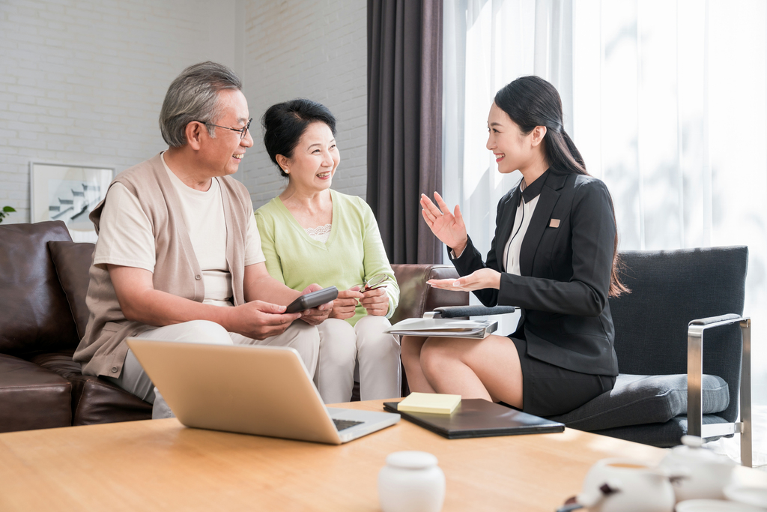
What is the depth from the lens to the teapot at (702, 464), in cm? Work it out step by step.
Edges: (659, 465), (735, 465)
Real size parallel to the image plane ≈ 7.5 cm
Size in pixels = 735 - 659 = 76 px
Focal length ≈ 630 px
Distance from the camera = focal length · real size / size in pixels = 630 · 7.5 / 76 = 62.2 cm
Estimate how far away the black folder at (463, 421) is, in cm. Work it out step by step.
Edges: (383, 402), (563, 430)
Real size parallel to the image plane ≈ 30.6 cm
Size in pixels = √((563 - 383)² + (430 - 402)²) = 182 px
Distance from the camera = focal length · real size / size in pixels = 630 · 30.6 / 182 = 105.9 cm
